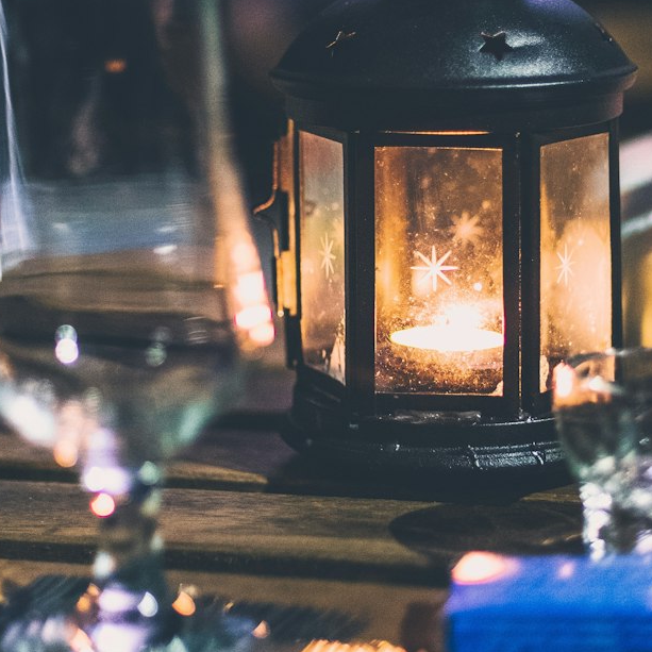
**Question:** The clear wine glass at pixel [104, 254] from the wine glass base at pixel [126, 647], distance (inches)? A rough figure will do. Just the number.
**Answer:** 4

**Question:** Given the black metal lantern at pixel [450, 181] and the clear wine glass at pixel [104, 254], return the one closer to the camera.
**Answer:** clear wine glass

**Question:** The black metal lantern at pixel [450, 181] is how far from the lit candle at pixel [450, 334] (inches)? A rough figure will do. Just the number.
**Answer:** 2

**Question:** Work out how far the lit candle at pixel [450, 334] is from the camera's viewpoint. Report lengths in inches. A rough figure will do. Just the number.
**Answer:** 33

